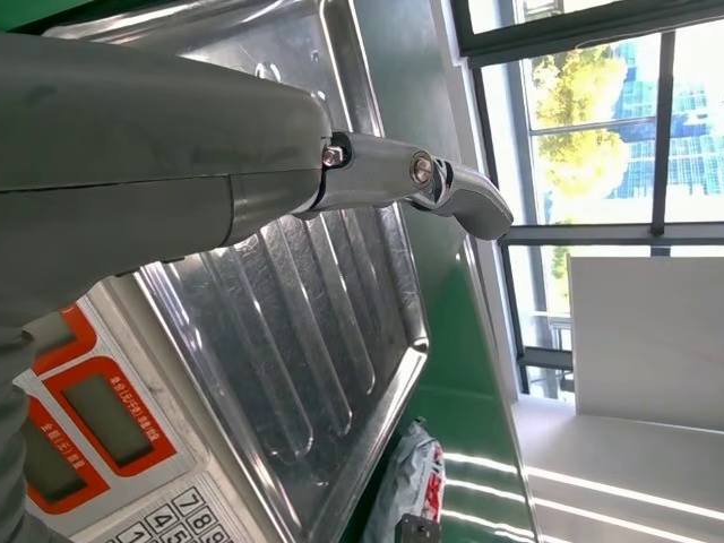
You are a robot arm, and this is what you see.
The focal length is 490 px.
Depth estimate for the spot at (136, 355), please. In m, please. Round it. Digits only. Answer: 0.19
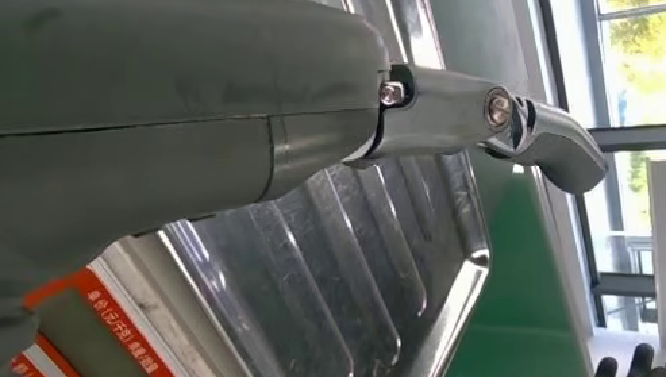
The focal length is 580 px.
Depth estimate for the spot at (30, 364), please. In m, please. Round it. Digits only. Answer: 0.19
